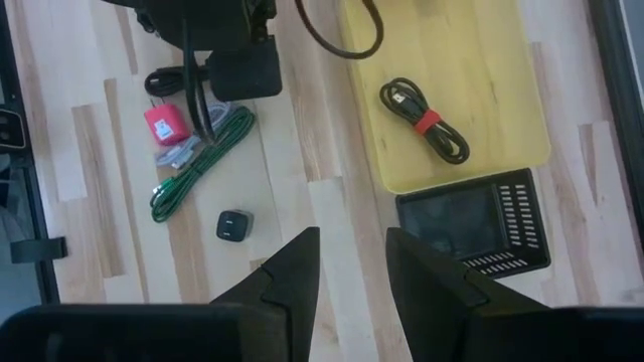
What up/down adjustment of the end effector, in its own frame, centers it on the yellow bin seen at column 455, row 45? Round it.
3 inches up
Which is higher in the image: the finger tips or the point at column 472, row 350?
the finger tips
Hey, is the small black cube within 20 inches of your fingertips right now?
yes
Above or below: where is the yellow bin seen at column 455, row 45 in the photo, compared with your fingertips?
above
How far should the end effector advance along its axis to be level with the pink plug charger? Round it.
11 inches
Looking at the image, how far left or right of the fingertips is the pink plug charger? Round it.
7 inches left
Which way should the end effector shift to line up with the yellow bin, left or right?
right
